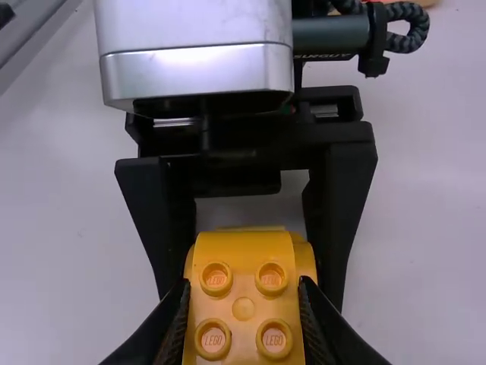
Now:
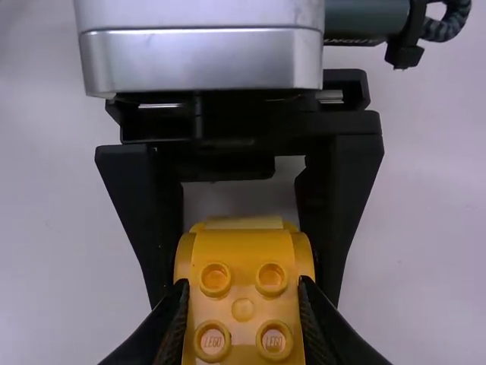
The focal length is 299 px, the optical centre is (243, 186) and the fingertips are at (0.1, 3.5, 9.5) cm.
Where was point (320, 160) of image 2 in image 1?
[318, 169]
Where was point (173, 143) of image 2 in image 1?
[185, 158]
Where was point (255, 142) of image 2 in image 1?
[257, 153]
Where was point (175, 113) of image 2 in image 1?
[186, 131]
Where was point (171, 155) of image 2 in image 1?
[183, 172]
